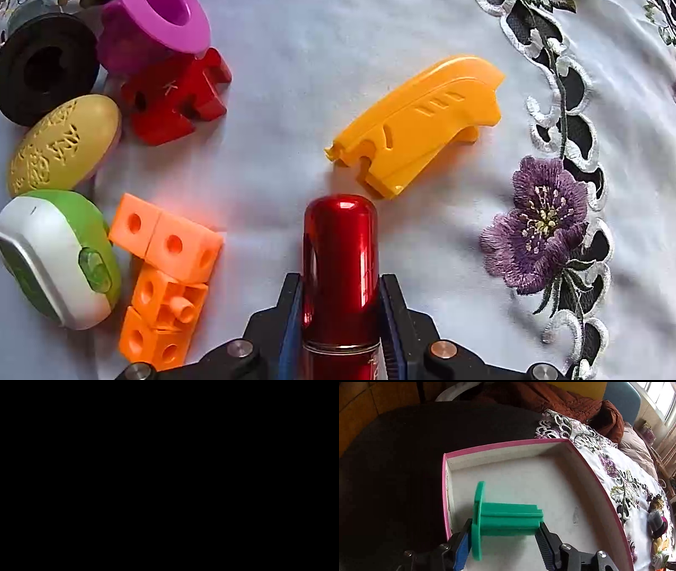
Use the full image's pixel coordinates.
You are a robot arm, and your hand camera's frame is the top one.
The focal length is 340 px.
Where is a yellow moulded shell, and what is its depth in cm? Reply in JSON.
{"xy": [417, 124], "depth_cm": 10.9}
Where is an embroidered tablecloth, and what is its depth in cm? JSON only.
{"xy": [318, 74], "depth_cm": 13.6}
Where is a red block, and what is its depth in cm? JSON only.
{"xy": [174, 97], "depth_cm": 12.0}
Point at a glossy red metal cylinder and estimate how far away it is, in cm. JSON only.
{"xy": [341, 294], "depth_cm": 10.5}
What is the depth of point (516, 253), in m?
0.124
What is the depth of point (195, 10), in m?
0.130
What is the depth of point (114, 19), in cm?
10.3
